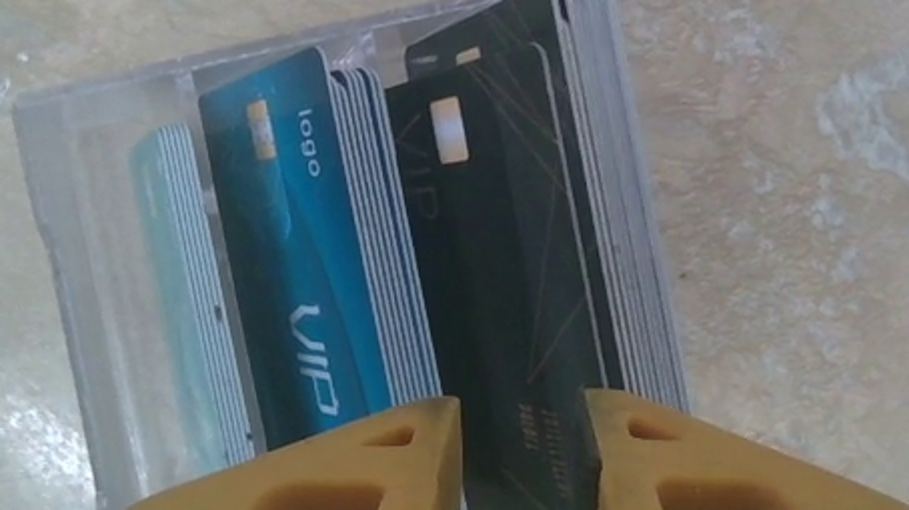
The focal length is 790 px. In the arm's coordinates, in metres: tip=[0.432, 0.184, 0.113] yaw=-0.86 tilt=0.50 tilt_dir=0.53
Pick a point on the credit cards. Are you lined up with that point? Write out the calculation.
Credit cards: at (485, 273)
Going straight down, the gripper lands at: (506, 364)
Gap right in the image ≈ -0.004 m
Gap up in the image ≈ 0.014 m
Image right, in the arm's axes = (cos(yaw), sin(yaw)) = (cos(-0.86), sin(-0.86)) = (0.652, -0.758)
Image up, in the arm's axes = (-sin(yaw), cos(yaw)) = (0.758, 0.652)
Move = gap right · image right + gap up · image up = -0.004 · (0.652, -0.758) + 0.014 · (0.758, 0.652) = (0.008, 0.012) m
Target = tip + move = (0.432, 0.184) + (0.008, 0.012) = (0.440, 0.196) m
Distance to move = √(0.008² + 0.012²) = 0.014 m
Lined up (within 0.02 m)? 0.014 < 0.02, so yes
